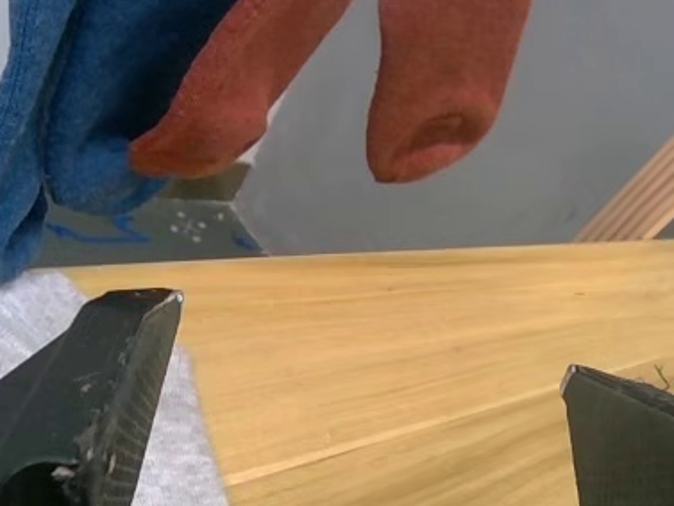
point column 131, row 463 depth estimate (metres): 0.078
camera range to point column 67, row 424 (metres): 0.064
depth reading for point column 653, row 469 (metres): 0.080
distance point column 161, row 345 to point column 263, row 374 (metres): 0.219
